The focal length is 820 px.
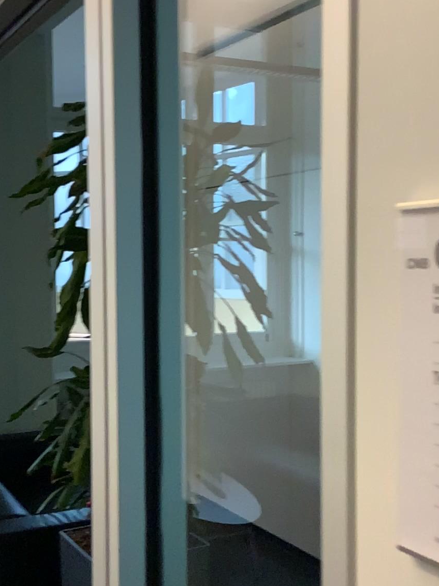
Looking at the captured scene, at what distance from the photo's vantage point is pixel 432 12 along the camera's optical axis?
0.48 meters

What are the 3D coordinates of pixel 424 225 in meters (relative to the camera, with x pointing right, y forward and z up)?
(0.12, 0.48, 0.04)

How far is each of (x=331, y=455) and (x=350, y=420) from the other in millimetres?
37

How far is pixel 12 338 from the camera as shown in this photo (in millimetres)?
4869

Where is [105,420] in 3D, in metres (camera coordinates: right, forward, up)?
(-0.13, 0.97, -0.15)

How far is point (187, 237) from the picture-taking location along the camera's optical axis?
2.73 meters

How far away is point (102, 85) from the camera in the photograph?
968 millimetres

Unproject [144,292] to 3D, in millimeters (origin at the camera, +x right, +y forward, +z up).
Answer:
(-88, 966, 1)

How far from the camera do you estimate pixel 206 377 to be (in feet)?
8.41

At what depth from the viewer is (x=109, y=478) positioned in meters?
0.97

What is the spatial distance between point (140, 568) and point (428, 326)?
0.62m

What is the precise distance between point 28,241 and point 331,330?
449 centimetres

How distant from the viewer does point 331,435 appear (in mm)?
571

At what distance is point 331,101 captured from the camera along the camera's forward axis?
21.7 inches

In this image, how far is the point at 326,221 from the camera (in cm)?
55
